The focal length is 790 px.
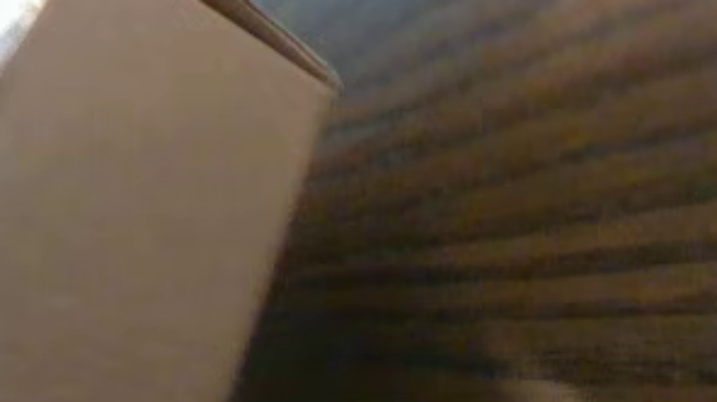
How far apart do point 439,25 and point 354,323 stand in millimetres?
54

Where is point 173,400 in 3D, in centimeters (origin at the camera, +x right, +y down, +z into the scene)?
(-2.0, 2.1, 8.1)

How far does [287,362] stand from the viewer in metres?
0.159

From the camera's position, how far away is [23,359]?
0.237 ft

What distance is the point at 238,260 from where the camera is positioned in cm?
8.8

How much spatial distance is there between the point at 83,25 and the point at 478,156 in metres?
0.057

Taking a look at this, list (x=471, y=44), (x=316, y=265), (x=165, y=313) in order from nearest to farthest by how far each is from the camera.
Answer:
(x=165, y=313) → (x=471, y=44) → (x=316, y=265)

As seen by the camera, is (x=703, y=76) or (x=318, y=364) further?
(x=318, y=364)

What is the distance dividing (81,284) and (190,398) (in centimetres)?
1.7

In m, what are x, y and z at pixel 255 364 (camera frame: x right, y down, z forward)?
(-0.023, 0.036, 0.169)

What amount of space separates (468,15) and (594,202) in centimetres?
3.2

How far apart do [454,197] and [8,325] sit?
6.6 cm

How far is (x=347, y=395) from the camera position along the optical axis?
145mm

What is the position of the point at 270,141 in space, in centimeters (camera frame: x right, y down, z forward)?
(-1.1, -0.7, 9.3)

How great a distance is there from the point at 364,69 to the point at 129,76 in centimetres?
5.4

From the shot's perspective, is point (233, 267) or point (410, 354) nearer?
point (233, 267)

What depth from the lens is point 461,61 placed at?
0.113 metres

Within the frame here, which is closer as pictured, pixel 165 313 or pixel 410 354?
pixel 165 313

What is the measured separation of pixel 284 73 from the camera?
95mm

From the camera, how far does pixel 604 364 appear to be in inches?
3.96

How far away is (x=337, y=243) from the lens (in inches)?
5.54

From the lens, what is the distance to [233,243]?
3.47 inches

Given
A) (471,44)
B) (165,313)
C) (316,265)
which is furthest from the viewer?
(316,265)
